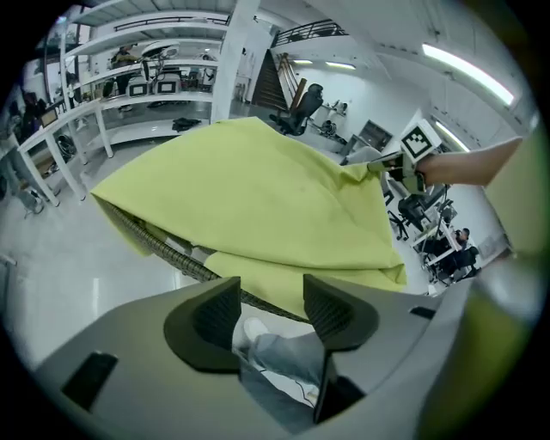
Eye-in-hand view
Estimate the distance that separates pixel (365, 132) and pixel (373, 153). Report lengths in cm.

approx. 297.4 cm

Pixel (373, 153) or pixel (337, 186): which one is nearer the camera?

pixel (337, 186)

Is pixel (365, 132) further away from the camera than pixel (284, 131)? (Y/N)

Y

